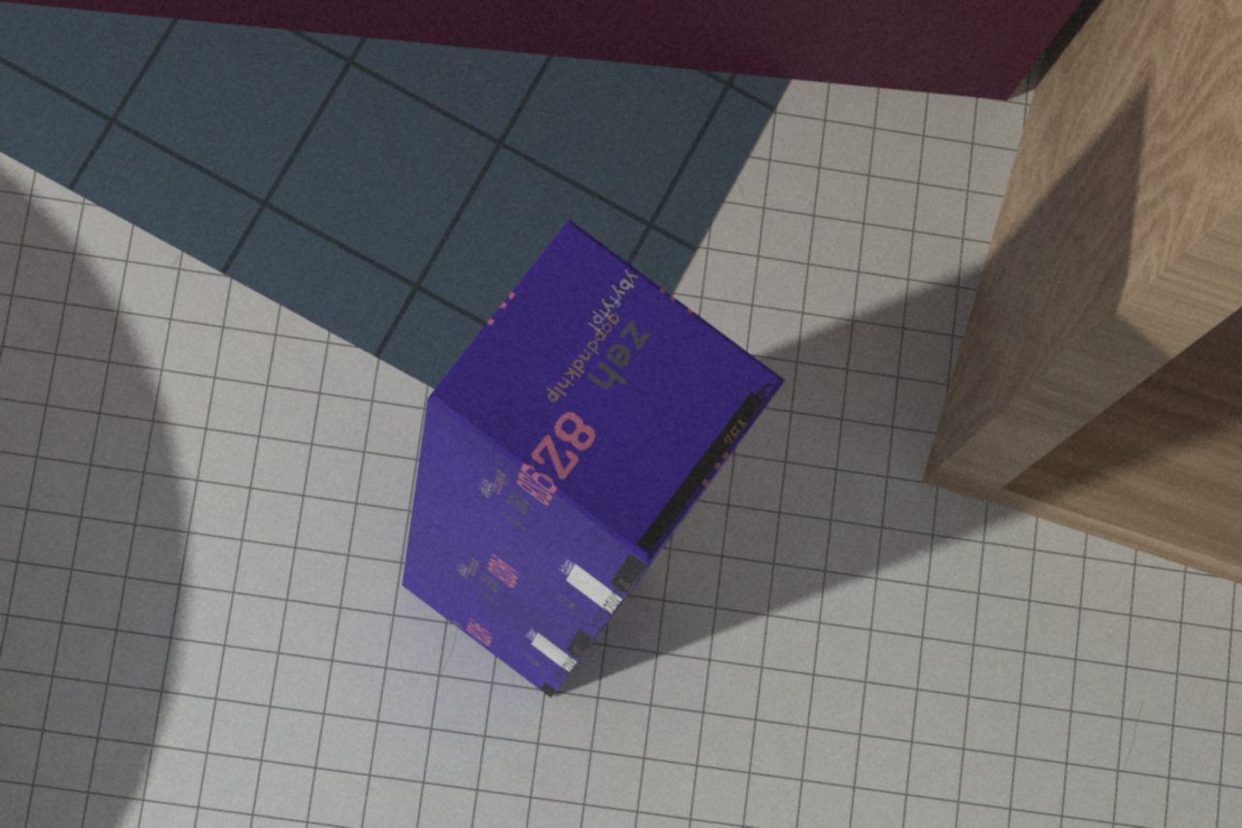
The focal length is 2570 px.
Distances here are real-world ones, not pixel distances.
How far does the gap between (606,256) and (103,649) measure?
0.222 metres

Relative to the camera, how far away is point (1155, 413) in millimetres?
603

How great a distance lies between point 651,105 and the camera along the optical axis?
622 mm

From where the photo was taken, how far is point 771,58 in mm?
615

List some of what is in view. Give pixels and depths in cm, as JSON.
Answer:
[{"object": "box", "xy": [571, 454], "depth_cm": 40.1}]

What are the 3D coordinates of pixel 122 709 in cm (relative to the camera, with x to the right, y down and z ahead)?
(-11.2, 6.6, 57.9)

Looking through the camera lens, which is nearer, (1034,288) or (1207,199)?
(1207,199)

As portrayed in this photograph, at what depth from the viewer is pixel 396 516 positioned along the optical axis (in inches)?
23.41

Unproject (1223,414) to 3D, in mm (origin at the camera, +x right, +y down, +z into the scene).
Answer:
(142, 0, 605)

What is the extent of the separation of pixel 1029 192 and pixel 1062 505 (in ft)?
0.239

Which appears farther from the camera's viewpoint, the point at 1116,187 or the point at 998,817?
the point at 998,817

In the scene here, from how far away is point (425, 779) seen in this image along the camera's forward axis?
1.911 ft

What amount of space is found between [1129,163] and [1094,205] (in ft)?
0.072

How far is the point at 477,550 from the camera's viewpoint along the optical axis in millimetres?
487

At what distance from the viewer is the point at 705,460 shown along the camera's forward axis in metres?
0.403

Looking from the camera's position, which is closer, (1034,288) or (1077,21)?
(1034,288)

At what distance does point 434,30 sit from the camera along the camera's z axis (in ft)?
2.004

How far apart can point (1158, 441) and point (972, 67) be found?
0.324 feet
